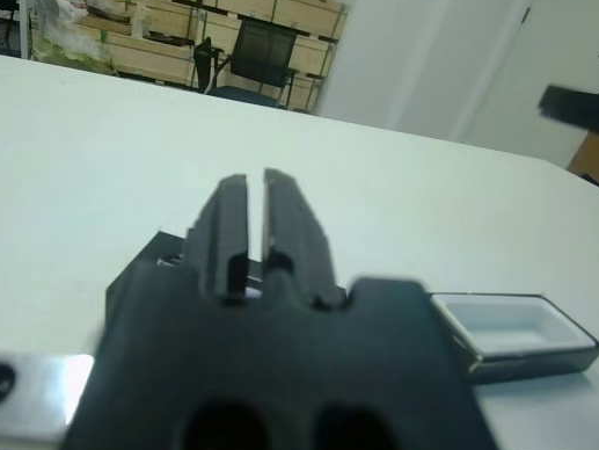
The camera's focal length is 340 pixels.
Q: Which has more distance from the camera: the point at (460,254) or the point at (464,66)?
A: The point at (464,66).
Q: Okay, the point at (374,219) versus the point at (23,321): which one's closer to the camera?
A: The point at (23,321).
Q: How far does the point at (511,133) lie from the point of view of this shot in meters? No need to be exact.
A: 2.68 m.
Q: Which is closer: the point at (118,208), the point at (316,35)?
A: The point at (118,208).
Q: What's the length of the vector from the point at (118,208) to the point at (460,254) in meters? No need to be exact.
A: 0.27 m.
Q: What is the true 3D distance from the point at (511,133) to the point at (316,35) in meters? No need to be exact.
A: 1.61 m.
